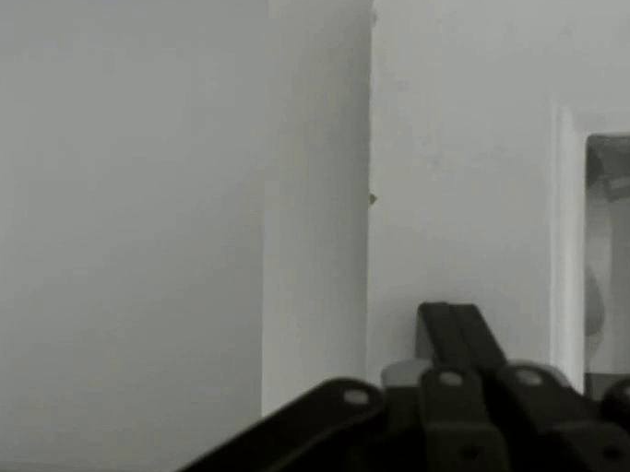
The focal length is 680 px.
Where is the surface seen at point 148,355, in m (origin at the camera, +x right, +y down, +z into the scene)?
(-0.138, 0.100, 0.565)

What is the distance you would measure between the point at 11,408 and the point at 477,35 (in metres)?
0.552

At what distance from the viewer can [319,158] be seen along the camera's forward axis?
229 mm

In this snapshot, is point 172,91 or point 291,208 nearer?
point 291,208

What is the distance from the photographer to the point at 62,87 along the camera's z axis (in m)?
0.590

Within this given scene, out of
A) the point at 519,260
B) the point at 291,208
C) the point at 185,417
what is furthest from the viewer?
the point at 185,417

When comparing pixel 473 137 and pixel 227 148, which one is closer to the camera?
pixel 473 137

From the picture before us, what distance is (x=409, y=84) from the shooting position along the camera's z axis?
7.26 inches

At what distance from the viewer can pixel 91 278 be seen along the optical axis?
0.579 m

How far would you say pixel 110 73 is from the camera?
22.87 inches

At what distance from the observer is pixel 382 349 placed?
17.9 centimetres

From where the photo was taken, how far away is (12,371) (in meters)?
0.593

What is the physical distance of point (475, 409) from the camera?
0.369 ft

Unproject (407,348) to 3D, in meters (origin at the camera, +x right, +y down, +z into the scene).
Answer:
(0.025, 0.030, 0.178)

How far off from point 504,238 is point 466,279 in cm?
1.5

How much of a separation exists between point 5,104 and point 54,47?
0.067 meters

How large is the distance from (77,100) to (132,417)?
273mm

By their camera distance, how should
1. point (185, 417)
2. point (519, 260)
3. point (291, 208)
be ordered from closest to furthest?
point (519, 260) < point (291, 208) < point (185, 417)

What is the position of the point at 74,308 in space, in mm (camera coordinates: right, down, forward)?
(-206, 62, 582)

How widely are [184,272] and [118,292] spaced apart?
0.062 m

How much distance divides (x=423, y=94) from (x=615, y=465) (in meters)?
0.116

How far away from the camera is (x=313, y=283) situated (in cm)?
22.7

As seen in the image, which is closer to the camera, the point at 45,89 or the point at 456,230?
the point at 456,230
